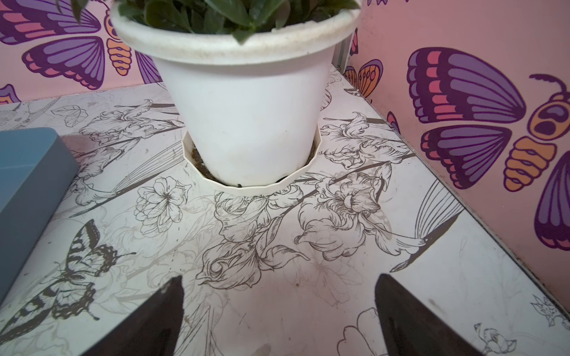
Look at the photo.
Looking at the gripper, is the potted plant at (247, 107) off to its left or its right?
My answer: left.
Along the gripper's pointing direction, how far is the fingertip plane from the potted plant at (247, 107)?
73mm from the fingertips.
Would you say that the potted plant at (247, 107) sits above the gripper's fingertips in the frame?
Yes.
